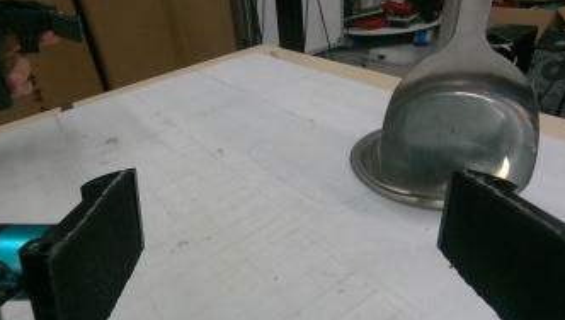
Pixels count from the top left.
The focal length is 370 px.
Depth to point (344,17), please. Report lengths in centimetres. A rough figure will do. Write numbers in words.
two hundred ninety-four centimetres

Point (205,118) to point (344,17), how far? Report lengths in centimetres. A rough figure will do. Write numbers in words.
two hundred seventy-two centimetres

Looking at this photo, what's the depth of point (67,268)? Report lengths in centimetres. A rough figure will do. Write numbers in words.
six centimetres

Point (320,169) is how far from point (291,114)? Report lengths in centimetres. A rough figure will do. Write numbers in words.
thirteen centimetres

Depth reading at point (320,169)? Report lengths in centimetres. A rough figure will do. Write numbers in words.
thirty-six centimetres

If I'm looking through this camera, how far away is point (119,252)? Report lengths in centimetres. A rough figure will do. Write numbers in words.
eight centimetres

